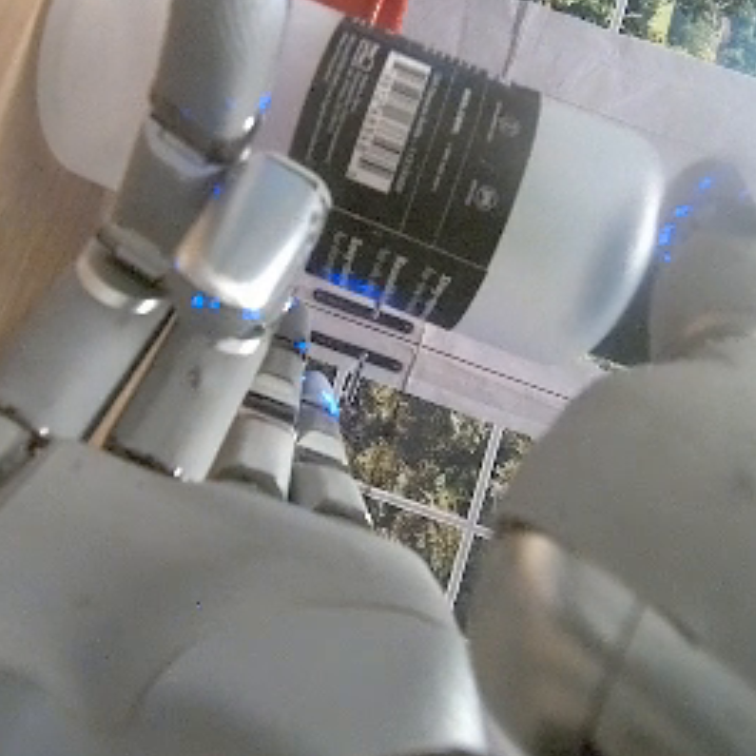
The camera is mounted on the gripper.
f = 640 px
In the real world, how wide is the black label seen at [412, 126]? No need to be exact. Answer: 5 cm
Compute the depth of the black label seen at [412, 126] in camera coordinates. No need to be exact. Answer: 13 cm
